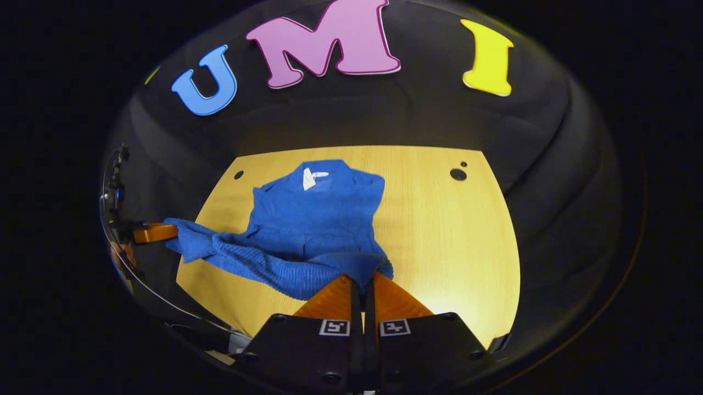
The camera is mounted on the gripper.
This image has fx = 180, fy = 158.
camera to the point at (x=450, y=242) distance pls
I'd say 348 mm.
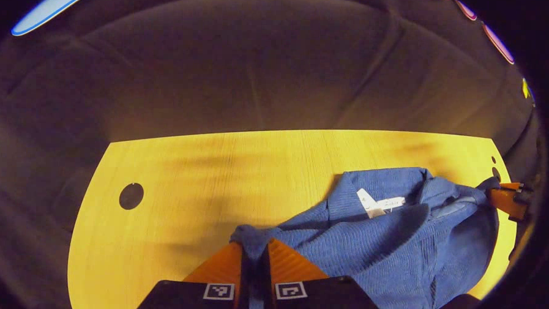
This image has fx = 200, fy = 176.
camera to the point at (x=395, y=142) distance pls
I'd say 323 mm.
